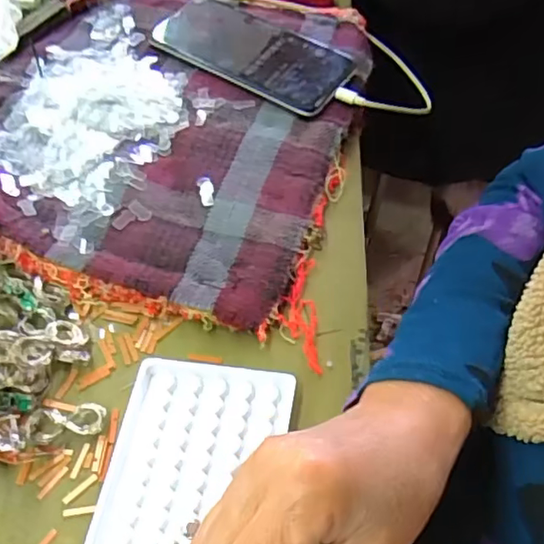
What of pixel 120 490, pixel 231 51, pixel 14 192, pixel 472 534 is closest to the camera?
pixel 120 490

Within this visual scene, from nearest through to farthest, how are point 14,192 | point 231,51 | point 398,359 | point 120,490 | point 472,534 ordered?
point 398,359 < point 120,490 < point 472,534 < point 14,192 < point 231,51

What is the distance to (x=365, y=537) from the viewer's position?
7.70 inches

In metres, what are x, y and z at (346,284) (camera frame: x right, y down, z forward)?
(0.051, 0.011, 0.390)

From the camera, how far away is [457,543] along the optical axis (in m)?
0.34

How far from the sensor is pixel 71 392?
346 mm

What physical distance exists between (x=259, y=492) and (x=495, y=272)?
189mm

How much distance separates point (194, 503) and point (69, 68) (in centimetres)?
36.6

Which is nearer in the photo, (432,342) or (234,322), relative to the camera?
(432,342)

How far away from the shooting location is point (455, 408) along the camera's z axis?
0.24 metres

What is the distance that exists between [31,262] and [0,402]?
10.0 cm

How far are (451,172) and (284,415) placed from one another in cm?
59.5

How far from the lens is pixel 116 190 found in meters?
0.42

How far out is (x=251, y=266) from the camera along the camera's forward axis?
379mm

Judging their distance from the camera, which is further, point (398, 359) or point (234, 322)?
point (234, 322)

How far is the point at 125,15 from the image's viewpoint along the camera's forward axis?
551 millimetres

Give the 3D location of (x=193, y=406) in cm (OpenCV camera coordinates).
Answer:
(-4.6, 8.2, 33.3)

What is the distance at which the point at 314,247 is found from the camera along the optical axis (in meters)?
0.41

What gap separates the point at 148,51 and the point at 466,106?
0.41m

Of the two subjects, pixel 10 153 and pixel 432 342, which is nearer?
pixel 432 342

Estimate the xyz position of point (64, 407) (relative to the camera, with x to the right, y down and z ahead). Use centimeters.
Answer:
(-12.3, 8.3, 33.9)

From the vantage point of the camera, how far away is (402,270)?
134.5 centimetres

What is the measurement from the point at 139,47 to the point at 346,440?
0.42 m
